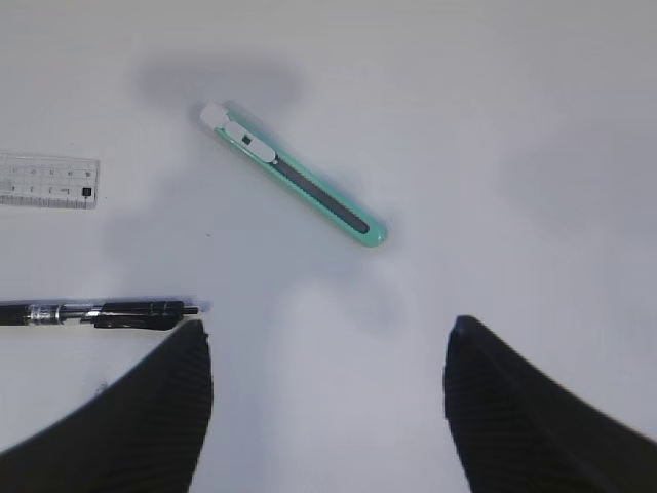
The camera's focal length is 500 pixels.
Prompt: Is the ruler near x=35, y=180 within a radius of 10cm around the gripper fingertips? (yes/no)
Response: no

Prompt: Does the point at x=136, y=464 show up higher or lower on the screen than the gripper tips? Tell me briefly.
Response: The point at x=136, y=464 is lower in the picture.

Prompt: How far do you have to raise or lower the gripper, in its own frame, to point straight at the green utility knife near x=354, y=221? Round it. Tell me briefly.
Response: Move 4cm down.

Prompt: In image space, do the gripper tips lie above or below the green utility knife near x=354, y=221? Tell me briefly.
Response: The gripper tips appear below the green utility knife near x=354, y=221 in the camera image.

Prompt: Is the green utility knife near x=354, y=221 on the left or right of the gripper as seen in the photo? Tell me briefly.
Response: I'd say right.

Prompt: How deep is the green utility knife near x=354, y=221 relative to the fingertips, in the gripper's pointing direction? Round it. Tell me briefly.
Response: About 17cm.

